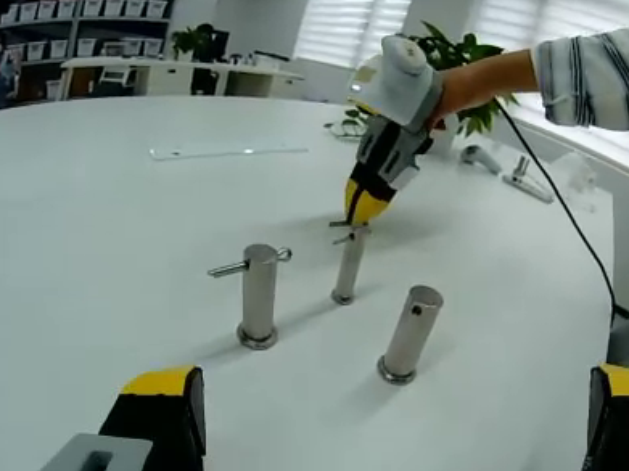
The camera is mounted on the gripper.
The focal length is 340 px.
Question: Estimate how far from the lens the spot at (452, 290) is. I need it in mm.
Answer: 302 millimeters

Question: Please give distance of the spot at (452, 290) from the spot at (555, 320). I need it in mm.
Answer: 118 millimeters

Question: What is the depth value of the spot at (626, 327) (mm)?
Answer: 245 millimeters

